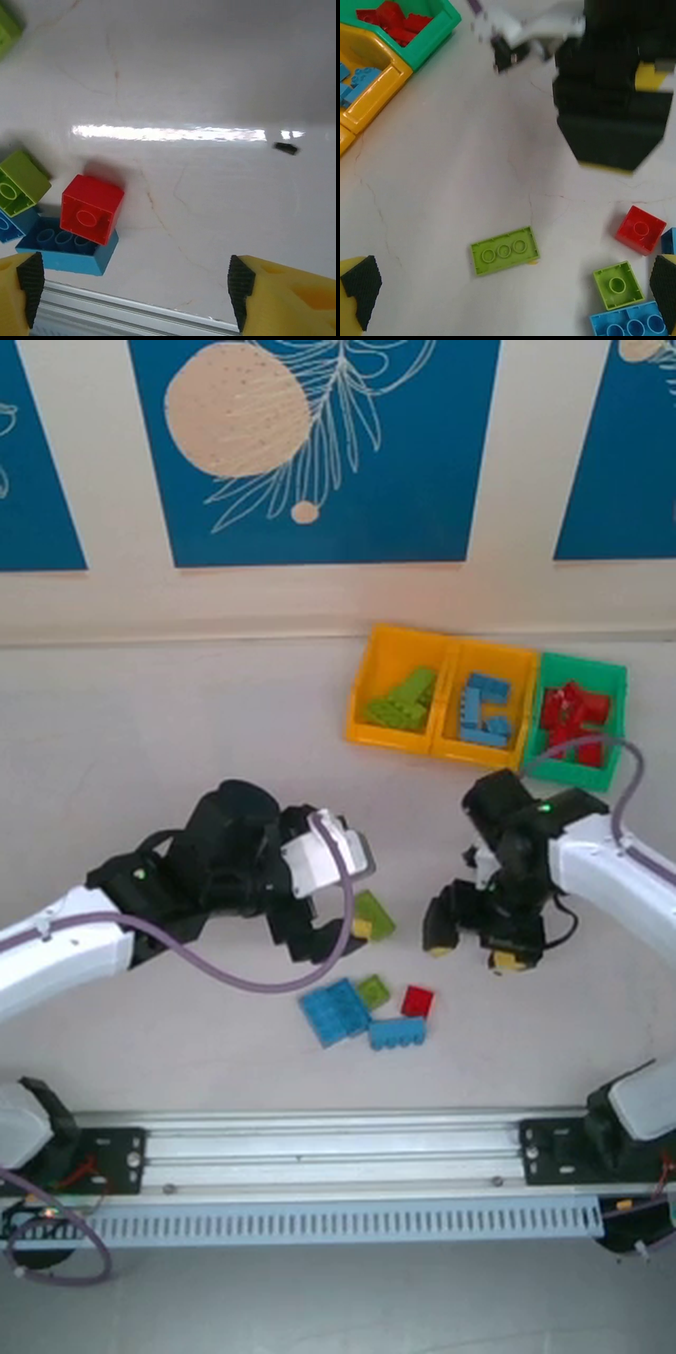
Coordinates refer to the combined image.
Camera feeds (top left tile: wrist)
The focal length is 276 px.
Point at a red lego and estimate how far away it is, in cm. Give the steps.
Pixel: (92, 208)
Endpoints: (79, 236), (100, 177)
Size in the image = sqrt((100 - 79)^2 + (236 - 177)^2) = 63 px
Physical size ≈ 3.8 cm
Depth = focal length * physical size / size in the image = 276 * 3.8 / 63 = 16.6 cm
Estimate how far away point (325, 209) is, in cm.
13.7
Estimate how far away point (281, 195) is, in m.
0.140
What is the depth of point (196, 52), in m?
0.114
